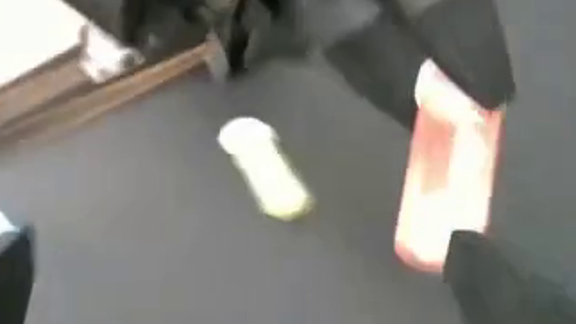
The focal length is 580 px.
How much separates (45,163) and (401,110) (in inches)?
13.23

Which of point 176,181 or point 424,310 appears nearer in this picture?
point 424,310

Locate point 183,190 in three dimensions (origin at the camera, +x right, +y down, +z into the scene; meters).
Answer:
(-0.071, 0.019, 0.382)

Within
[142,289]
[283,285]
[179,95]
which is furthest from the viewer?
[179,95]

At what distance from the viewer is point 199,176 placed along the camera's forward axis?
0.38 m

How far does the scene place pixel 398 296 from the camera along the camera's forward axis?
298 millimetres

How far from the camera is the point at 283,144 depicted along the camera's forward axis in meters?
0.38

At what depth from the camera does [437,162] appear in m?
0.19

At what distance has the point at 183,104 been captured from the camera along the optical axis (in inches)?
16.79

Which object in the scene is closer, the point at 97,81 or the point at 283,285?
the point at 283,285

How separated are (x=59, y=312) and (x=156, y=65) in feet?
0.68

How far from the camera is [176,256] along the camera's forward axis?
355 millimetres

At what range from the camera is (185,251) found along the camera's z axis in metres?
0.35

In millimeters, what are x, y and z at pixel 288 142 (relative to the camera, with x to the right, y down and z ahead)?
(-1, -13, 374)

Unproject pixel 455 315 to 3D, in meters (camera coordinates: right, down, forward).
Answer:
(0.076, 0.071, 0.285)

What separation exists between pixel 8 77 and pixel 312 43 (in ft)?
1.31

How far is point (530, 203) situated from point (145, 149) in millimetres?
249

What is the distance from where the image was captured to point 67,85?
0.47 metres

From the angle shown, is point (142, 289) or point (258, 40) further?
point (142, 289)

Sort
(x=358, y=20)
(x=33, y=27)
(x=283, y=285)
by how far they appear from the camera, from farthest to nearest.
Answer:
1. (x=33, y=27)
2. (x=283, y=285)
3. (x=358, y=20)

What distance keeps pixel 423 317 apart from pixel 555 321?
0.21 metres

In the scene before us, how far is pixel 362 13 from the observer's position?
20.7 centimetres

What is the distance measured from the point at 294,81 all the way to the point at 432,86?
213 millimetres
